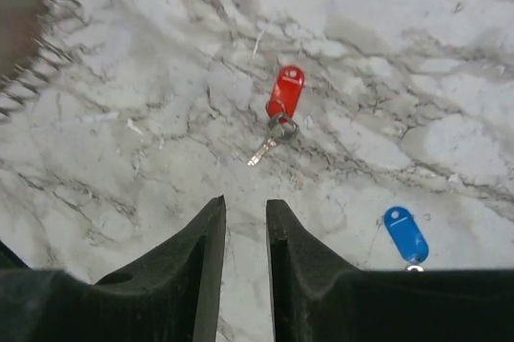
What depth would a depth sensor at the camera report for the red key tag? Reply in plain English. The red key tag lies at roughly 31 centimeters from the camera.
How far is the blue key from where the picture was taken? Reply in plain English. Seen from the camera, the blue key lies at a depth of 30 centimeters.
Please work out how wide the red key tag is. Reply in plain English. A gripper closing on the red key tag needs an opening of about 2 centimeters.
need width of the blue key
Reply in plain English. For the blue key, the width is 2 centimeters.
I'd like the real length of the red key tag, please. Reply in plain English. In real life, the red key tag is about 4 centimeters long.
